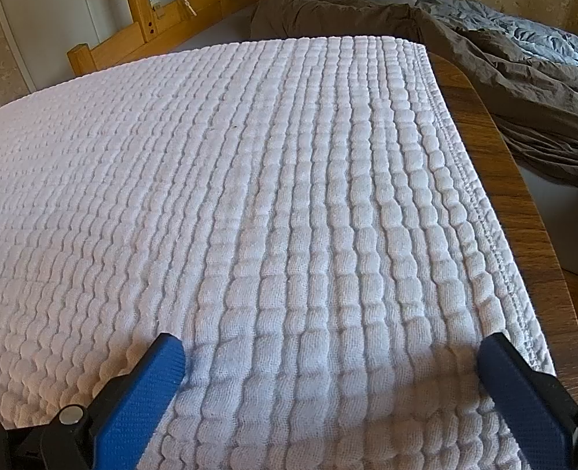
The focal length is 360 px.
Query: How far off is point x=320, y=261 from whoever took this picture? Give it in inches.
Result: Point x=320, y=261 sits about 4.8 inches away.
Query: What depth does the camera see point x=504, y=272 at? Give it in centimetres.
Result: I'd estimate 10.9 centimetres.
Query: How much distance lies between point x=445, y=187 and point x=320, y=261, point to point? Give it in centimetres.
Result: 6.2 centimetres
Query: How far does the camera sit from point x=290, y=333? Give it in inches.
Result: 4.3 inches, roughly.
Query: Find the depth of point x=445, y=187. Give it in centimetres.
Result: Roughly 13.6 centimetres.
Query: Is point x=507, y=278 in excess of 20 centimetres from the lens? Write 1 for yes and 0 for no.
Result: 0
